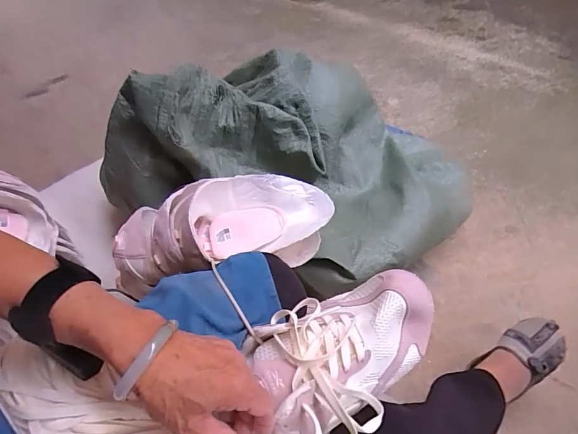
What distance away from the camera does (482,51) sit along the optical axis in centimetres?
163.2

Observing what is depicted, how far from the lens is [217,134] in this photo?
0.752 m

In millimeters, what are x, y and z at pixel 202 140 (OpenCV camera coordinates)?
(-179, -157, 742)

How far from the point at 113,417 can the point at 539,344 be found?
649 millimetres

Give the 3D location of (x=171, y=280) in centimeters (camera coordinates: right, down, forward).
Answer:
(-13.7, 7.4, 41.8)

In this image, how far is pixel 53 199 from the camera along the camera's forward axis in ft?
3.469

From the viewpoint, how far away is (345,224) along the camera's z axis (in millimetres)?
760

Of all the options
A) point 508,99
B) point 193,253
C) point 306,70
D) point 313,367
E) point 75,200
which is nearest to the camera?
point 313,367

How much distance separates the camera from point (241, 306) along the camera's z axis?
1.258 feet

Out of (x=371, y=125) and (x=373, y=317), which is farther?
(x=371, y=125)

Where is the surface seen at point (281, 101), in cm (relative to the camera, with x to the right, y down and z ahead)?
(-1.6, -24.4, 76.9)

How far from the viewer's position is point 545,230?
0.970 m

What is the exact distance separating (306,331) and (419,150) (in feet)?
2.645

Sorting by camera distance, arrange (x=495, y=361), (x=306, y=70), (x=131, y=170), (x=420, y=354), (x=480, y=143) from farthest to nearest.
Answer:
(x=480, y=143), (x=306, y=70), (x=131, y=170), (x=495, y=361), (x=420, y=354)

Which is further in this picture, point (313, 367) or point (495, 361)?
point (495, 361)

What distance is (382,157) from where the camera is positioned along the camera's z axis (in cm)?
91.4

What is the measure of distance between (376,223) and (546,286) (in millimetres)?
458

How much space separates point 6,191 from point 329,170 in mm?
638

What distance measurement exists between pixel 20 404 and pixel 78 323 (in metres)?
0.115

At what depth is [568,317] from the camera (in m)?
0.805

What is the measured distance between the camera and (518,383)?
2.022 feet

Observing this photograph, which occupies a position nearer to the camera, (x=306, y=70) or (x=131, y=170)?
(x=131, y=170)

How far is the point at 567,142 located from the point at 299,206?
1.085 meters
